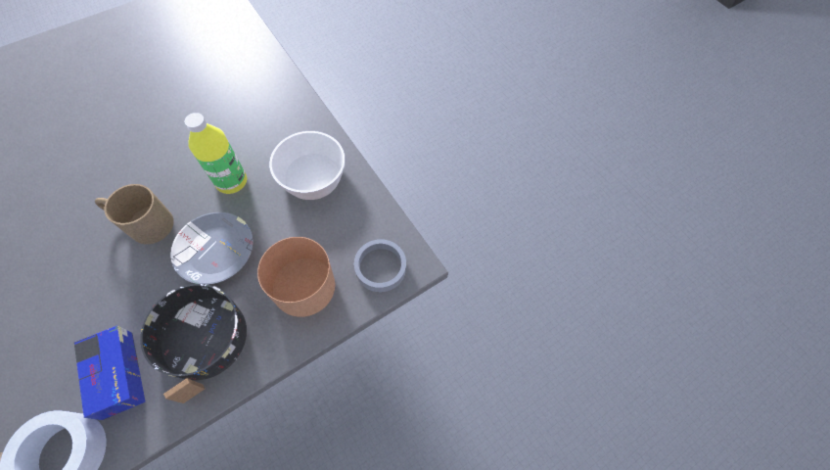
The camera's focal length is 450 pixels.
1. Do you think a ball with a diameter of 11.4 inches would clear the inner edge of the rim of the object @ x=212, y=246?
No.
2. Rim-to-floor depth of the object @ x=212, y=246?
0.5 inches.
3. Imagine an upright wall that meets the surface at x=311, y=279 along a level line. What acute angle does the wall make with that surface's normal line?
0 deg.
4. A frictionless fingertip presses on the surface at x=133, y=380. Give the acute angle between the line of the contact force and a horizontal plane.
0 deg.
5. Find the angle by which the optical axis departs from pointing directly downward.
26 deg.
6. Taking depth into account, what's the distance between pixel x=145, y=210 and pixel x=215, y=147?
8.4 inches.
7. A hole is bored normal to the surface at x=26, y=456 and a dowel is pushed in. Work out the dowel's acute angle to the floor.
0 deg.
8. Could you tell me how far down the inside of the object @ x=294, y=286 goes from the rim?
3.3 inches.
